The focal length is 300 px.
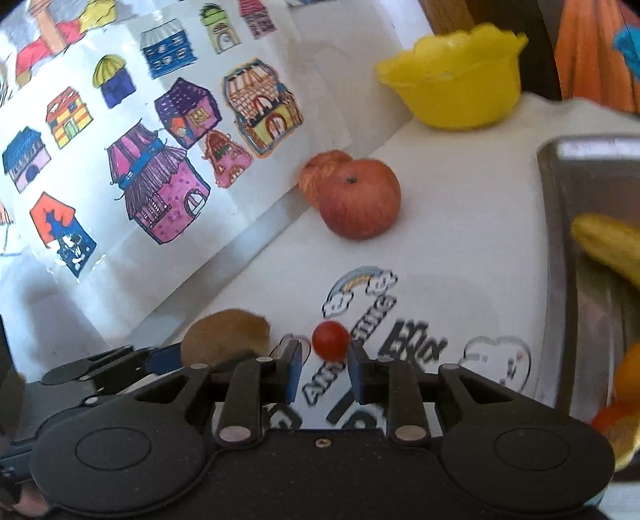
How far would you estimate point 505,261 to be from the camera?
172 mm

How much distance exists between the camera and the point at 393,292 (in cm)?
20.1

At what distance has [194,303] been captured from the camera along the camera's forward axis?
0.287 meters

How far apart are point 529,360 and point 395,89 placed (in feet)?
1.115

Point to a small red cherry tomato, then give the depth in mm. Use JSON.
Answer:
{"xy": [330, 340], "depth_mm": 159}

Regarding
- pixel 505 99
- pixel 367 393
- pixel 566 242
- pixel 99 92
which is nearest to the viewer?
pixel 367 393

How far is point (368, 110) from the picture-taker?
377 mm

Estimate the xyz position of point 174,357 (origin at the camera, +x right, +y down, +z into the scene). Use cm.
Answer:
(-10.9, 6.0, 19.4)

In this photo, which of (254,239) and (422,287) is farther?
(254,239)

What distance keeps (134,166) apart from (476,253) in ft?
0.950

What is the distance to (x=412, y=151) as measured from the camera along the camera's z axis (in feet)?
1.115

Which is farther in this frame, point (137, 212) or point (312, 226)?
point (312, 226)

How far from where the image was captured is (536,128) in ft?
0.844

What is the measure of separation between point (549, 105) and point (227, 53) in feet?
1.400

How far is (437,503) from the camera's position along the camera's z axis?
3.6 centimetres

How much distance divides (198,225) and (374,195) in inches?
6.55

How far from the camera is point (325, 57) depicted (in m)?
0.313

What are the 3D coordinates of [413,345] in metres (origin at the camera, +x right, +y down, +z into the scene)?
(0.052, 0.040, 0.165)
